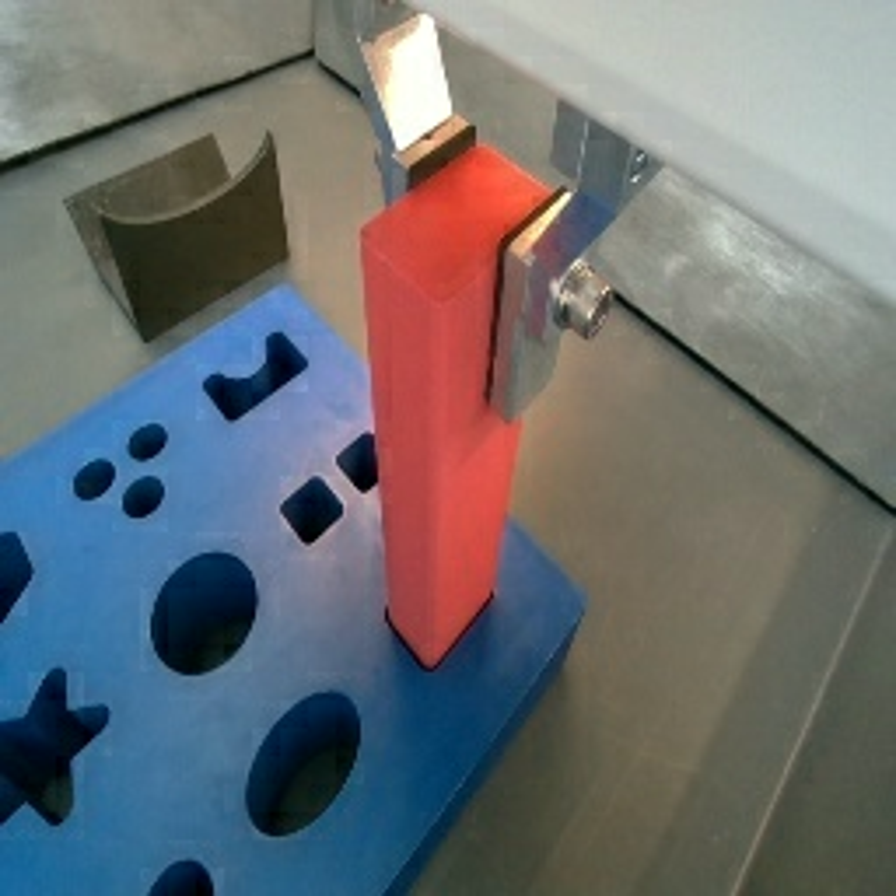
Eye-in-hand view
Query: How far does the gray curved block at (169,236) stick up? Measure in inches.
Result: The gray curved block at (169,236) stands 2.7in high.
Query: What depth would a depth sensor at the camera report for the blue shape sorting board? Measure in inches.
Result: The distance from the camera to the blue shape sorting board is 8.4in.
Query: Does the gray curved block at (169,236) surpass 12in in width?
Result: No.
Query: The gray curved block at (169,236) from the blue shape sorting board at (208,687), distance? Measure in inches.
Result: The actual distance between the gray curved block at (169,236) and the blue shape sorting board at (208,687) is close to 9.6in.
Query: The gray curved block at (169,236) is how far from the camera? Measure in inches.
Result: From the lens, the gray curved block at (169,236) is about 14.1in away.
